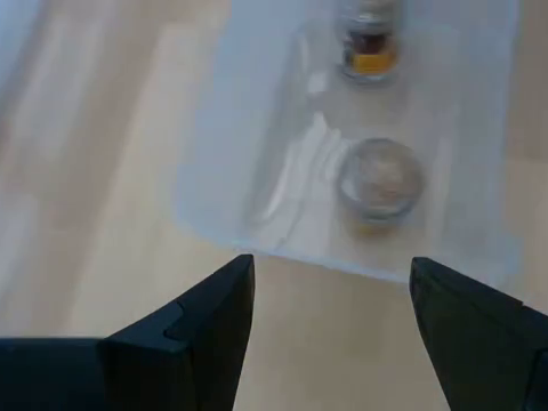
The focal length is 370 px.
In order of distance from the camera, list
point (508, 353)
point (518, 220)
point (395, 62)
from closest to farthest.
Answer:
point (508, 353) < point (518, 220) < point (395, 62)

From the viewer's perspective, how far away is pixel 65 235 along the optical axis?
250 millimetres

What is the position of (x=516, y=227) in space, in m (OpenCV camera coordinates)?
(0.141, 0.013, 0.207)

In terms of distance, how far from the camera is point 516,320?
0.211 feet

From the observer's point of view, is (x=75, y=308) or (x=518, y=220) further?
(x=75, y=308)

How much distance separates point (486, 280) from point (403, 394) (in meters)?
0.078

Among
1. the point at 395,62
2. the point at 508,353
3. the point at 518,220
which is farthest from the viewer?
the point at 395,62

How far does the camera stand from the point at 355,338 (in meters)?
0.205

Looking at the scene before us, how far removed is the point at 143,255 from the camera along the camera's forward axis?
238mm

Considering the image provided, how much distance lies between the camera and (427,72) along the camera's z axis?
0.790 ft

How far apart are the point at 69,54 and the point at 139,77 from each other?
0.214ft

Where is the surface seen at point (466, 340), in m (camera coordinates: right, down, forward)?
(0.040, 0.028, 0.074)

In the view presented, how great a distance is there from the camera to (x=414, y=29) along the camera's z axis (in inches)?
9.87

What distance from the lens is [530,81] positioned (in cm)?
22.8

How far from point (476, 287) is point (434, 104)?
0.184m

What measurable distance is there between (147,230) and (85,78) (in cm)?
13.2

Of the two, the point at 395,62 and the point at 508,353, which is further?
the point at 395,62

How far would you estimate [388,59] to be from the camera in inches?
8.78

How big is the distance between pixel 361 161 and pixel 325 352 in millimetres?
110

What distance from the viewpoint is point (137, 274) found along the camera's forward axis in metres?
0.235

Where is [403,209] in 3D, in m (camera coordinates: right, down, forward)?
(0.060, 0.002, 0.167)

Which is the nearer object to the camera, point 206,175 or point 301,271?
point 301,271

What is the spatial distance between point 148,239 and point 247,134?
94mm
